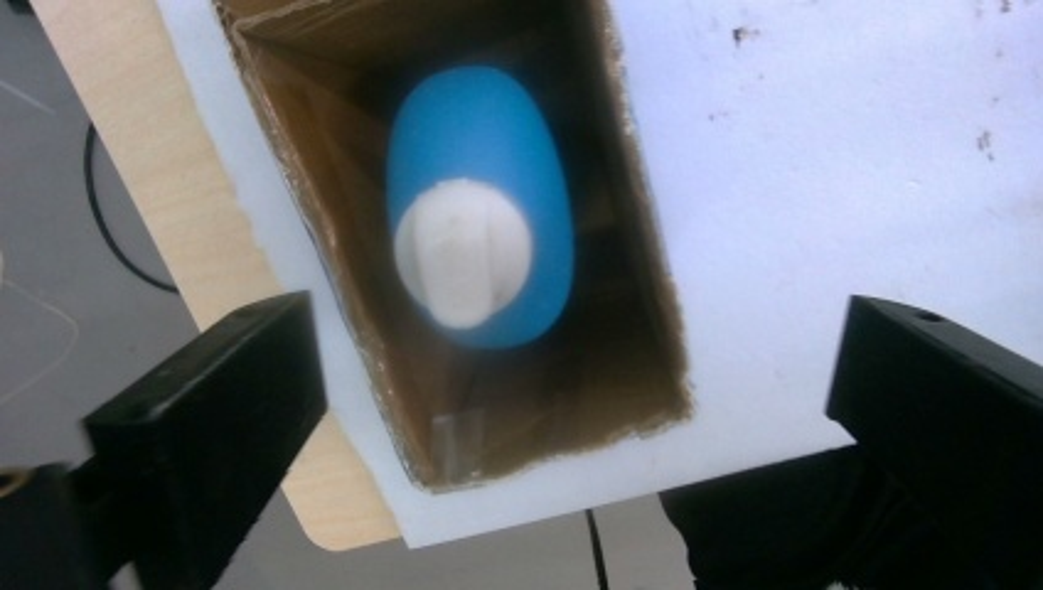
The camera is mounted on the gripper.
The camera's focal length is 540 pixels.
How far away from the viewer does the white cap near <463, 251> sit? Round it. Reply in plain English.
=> The white cap near <463, 251> has a depth from the camera of 5 inches.
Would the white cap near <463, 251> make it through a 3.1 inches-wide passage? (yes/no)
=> yes
